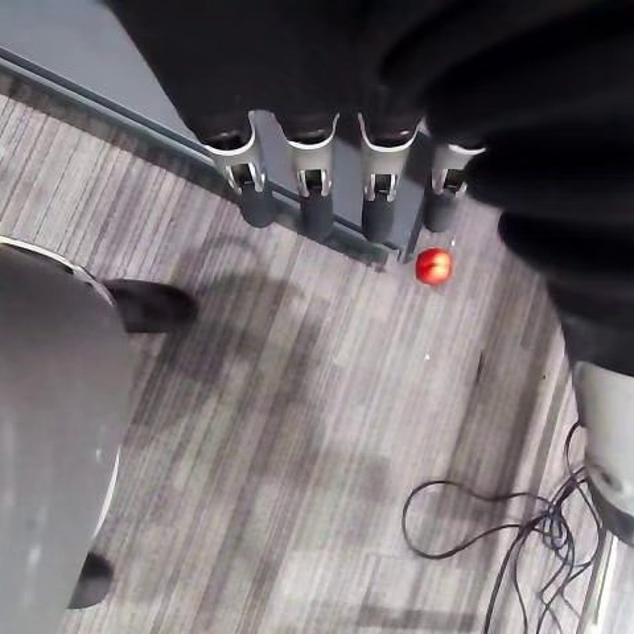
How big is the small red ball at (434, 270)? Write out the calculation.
True size ~ 6.0 cm
Edge pixels: (434, 247), (434, 284)
Size in the image = 284 - 247 = 37 px
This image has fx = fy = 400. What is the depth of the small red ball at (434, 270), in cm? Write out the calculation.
Depth = focal length * true size / size in the image = 400 * 6.0 / 37 = 64.9 cm
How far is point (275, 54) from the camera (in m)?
0.069
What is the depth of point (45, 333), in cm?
19.0
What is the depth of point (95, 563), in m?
0.524
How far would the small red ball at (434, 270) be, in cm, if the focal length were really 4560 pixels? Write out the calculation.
Depth = focal length * true size / size in the image = 4560 * 6.0 / 37 = 739.5 cm
